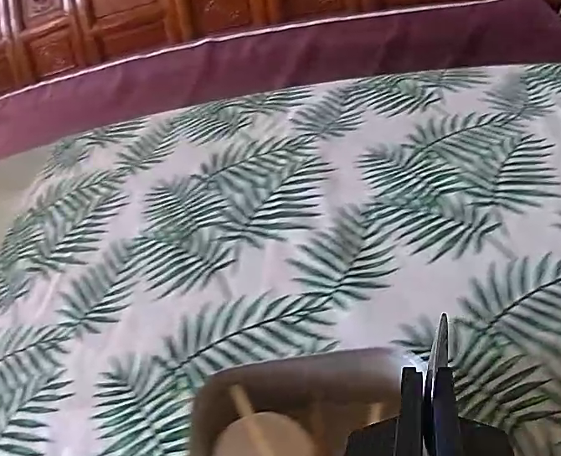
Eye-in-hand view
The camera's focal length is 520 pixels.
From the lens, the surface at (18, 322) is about 40.2 cm away.
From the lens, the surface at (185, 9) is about 114.6 cm away.
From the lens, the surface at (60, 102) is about 105.7 cm away.
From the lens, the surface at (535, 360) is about 26.9 cm away.
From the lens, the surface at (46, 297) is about 41.6 cm away.
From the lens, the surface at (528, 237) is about 34.5 cm away.
